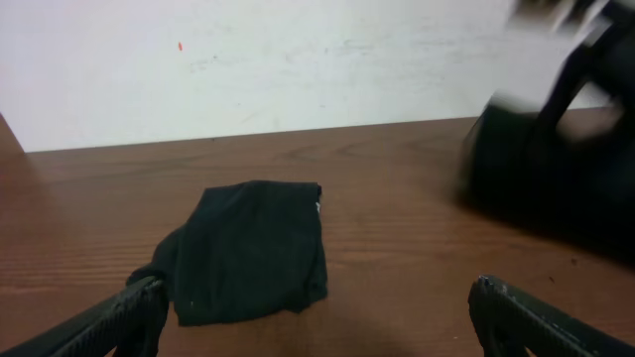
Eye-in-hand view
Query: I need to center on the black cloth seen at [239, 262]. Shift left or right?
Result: Compared with the jaws, the black cloth seen at [239, 262] is off to the left.
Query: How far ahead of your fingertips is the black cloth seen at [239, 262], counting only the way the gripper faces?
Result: The gripper's remaining advance to be level with the black cloth seen at [239, 262] is 15.9 cm.
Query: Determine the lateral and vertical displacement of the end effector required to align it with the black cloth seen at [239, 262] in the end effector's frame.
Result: The sideways and vertical offset from the gripper's axis to the black cloth seen at [239, 262] is 7.3 cm to the left and 12.5 cm down.
